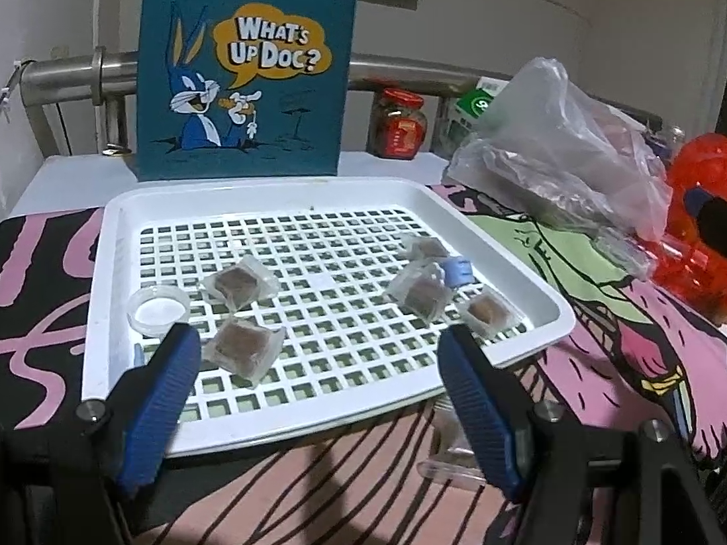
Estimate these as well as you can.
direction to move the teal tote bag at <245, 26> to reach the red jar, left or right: right
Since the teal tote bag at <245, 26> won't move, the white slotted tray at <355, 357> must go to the left in the image to meet it.
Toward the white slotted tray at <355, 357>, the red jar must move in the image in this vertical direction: down.
